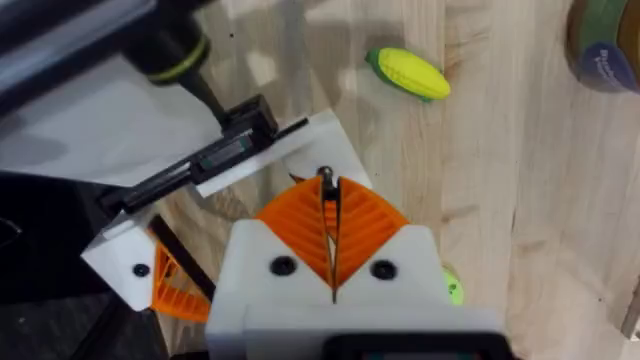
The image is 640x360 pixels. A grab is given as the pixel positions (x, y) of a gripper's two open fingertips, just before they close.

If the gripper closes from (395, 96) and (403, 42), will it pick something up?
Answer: Yes

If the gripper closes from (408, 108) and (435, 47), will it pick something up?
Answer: Yes

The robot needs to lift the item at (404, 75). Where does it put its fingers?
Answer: [[396, 98], [416, 42]]

